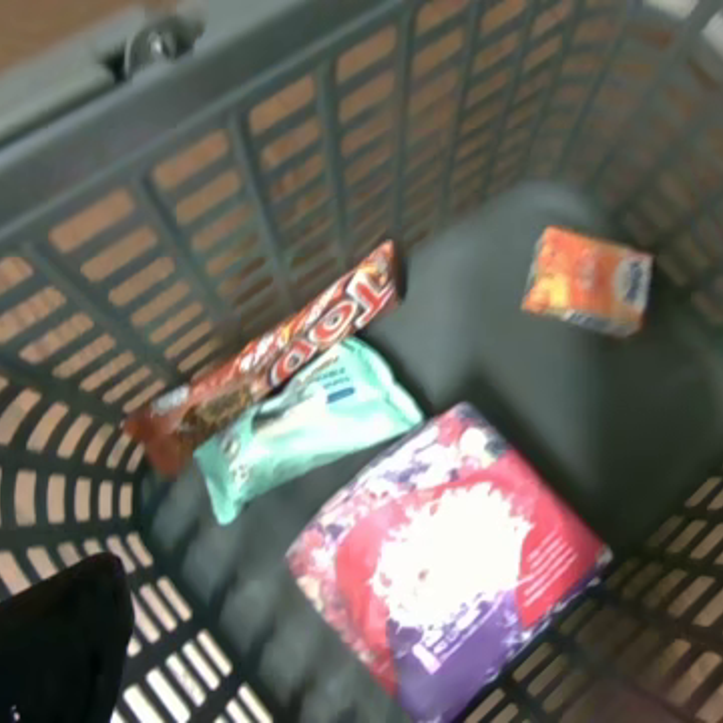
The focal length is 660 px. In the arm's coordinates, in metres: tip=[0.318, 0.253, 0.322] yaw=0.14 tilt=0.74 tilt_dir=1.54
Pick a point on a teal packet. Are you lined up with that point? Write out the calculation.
Teal packet: pixel (342, 408)
Going straight down, the gripper lands at: (362, 558)
Offset right in the picture: about -0.013 m
Offset up in the picture: about 0.079 m
Picture right, in the arm's axes = (cos(yaw), sin(yaw)) = (cos(0.14), sin(0.14)) = (0.990, 0.140)
Picture up, in the arm's axes = (-sin(yaw), cos(yaw)) = (-0.140, 0.990)
Move = offset right * picture right + offset up * picture up = -0.013 * (0.990, 0.140) + 0.079 * (-0.140, 0.990) = (-0.024, 0.076) m
Goal = tip + move = (0.318, 0.253) + (-0.024, 0.076) = (0.294, 0.329) m
Distance to move = sqrt((-0.024)^2 + 0.076^2) = 0.080 m
Lined up (within 0.02 m)? 0.080 >= 0.02, so no
